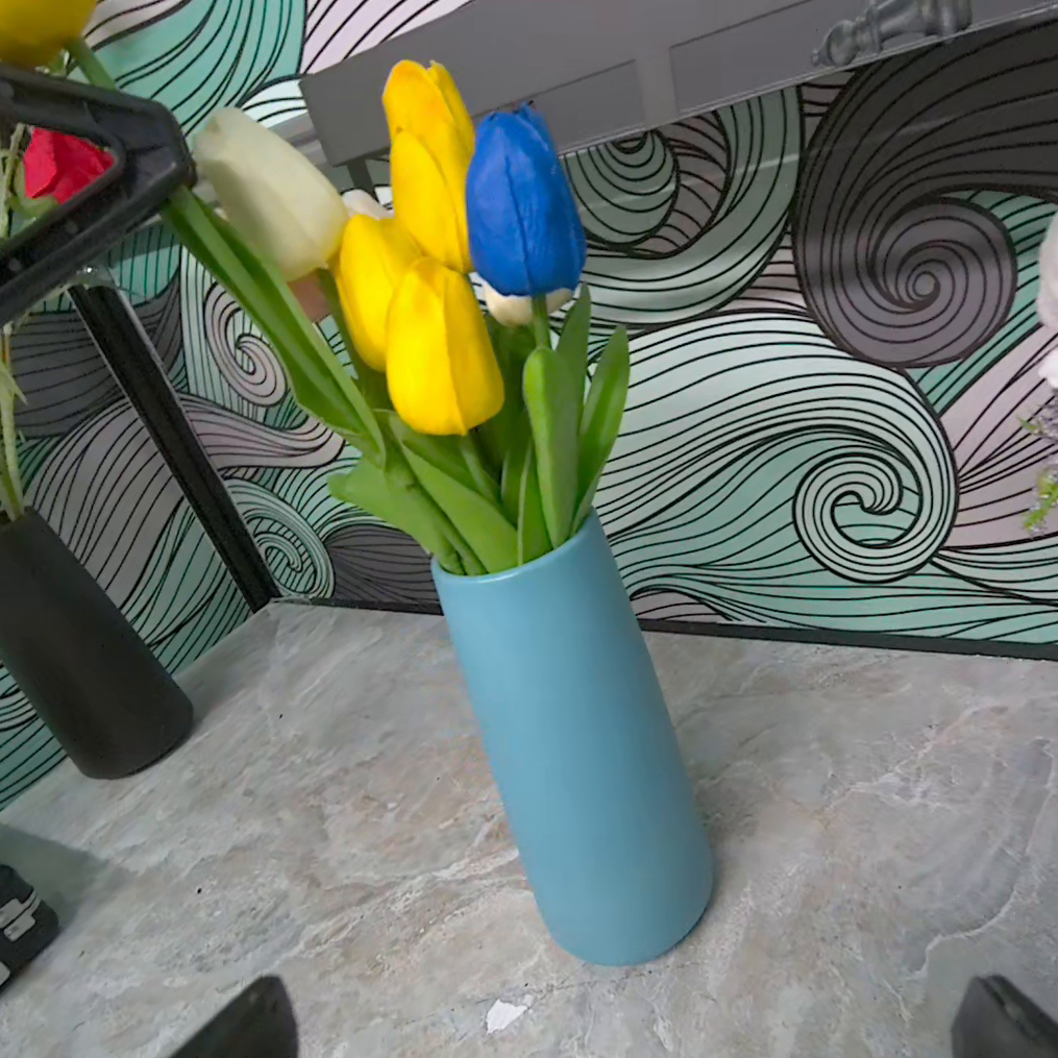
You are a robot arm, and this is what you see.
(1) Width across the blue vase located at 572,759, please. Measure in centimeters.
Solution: 8.4 centimeters.
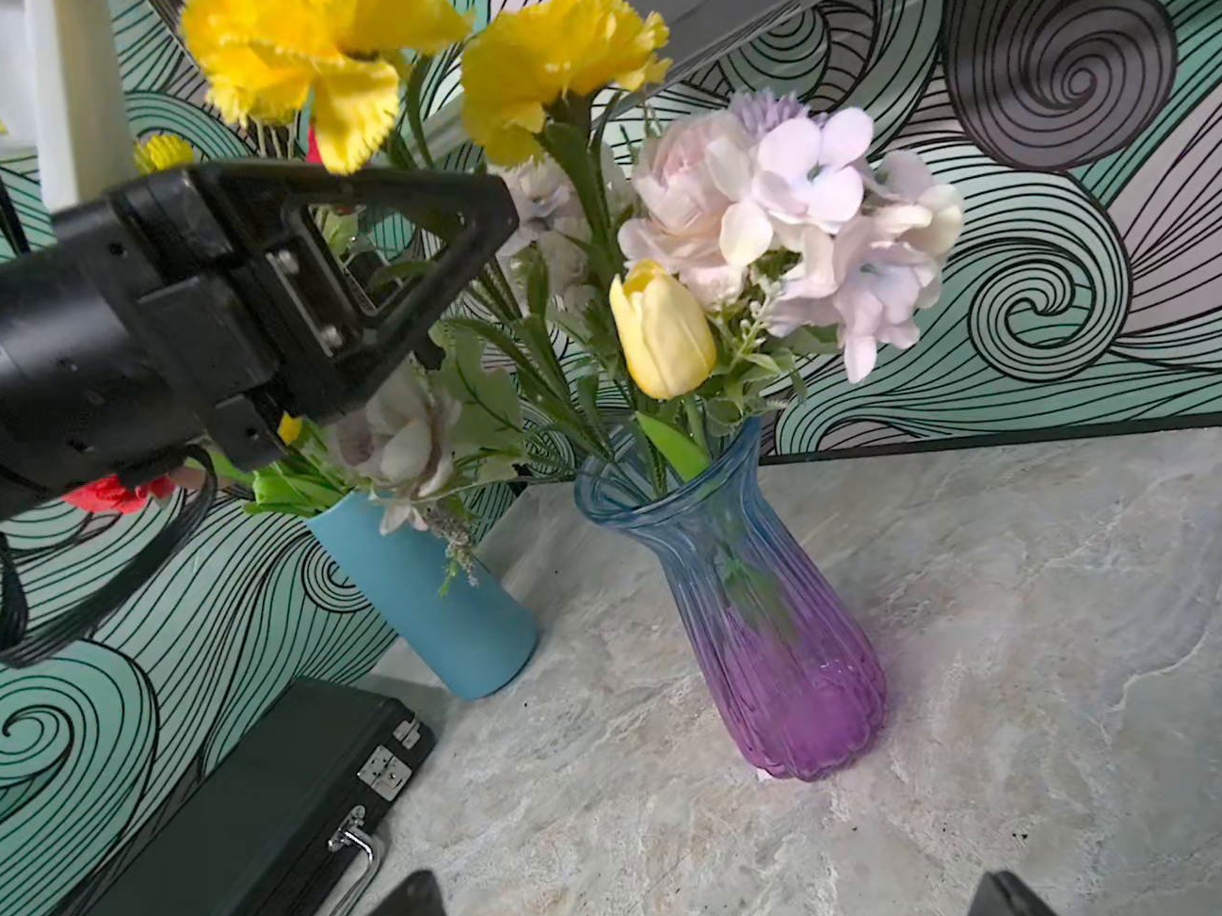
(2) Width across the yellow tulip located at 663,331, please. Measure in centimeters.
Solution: 3.0 centimeters.
